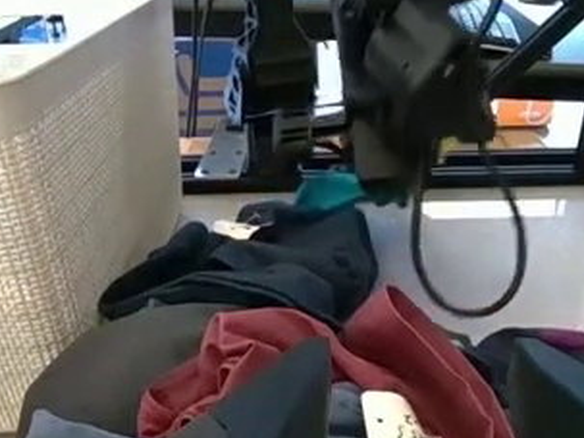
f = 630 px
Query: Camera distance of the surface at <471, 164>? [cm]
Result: 72.0 centimetres or so.
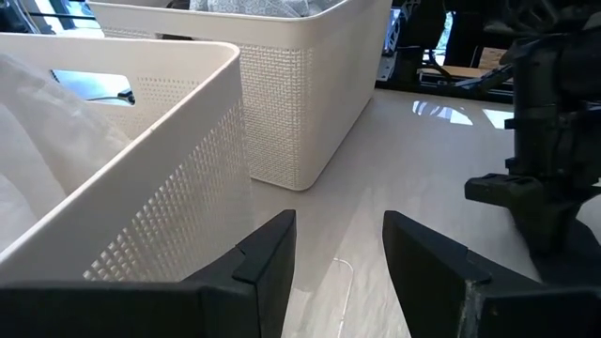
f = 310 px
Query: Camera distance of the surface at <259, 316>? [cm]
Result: 6.1 centimetres or so.
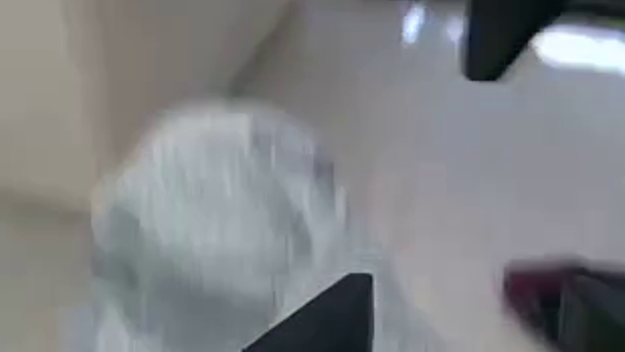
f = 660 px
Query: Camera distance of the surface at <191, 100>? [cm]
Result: 42.7 centimetres or so.
